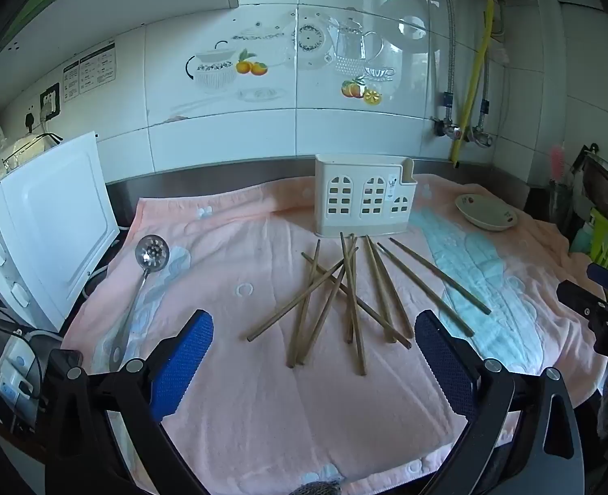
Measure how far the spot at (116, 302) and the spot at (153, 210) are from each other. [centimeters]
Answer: I'd say 24.7 cm.
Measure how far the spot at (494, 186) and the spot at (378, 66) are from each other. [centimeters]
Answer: I'd say 53.5 cm.
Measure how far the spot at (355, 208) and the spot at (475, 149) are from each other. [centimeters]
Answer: I'd say 51.6 cm.
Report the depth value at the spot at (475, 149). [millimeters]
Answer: 595 mm or so.
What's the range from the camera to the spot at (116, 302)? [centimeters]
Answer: 30.7 cm, roughly.
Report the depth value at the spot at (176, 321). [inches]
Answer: 11.5 in or so.
